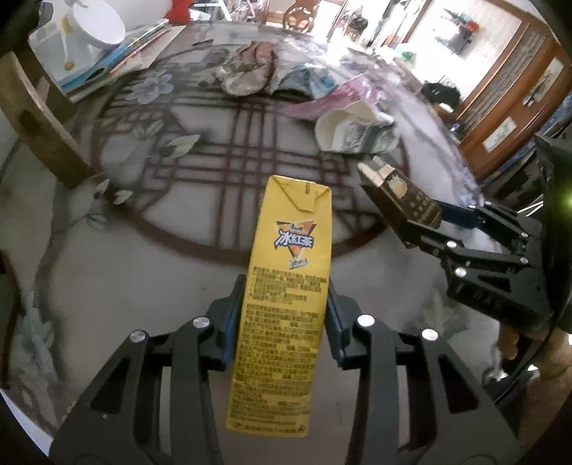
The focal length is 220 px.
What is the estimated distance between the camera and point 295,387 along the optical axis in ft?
0.261

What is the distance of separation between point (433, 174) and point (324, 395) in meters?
0.327

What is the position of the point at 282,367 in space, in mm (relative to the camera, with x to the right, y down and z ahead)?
(-1, 63, 82)

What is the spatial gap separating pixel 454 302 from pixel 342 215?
0.177 meters

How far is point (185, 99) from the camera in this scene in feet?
0.719

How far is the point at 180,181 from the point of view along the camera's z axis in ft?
0.566

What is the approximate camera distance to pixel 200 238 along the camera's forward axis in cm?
15.7

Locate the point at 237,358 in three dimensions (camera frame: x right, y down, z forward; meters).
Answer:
(-0.020, 0.058, 0.082)

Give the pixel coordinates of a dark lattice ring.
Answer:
[250, 150]

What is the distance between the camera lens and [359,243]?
0.622 feet

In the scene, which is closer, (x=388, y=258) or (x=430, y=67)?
(x=388, y=258)

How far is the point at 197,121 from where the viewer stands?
0.208 meters

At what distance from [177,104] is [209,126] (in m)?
0.063

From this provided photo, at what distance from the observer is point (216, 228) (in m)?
0.163

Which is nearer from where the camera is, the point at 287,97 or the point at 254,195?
the point at 254,195

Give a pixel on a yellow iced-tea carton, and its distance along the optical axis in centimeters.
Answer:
(286, 293), 9.5 centimeters

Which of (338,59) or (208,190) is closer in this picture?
(208,190)

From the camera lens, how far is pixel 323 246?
0.353 feet

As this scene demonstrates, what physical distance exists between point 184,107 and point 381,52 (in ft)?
13.590
